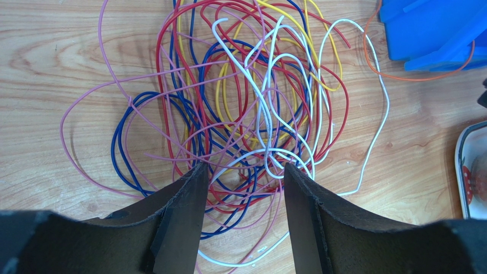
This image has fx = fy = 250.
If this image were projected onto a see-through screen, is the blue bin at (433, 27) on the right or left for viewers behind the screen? Left
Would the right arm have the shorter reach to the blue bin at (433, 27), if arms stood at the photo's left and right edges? Yes
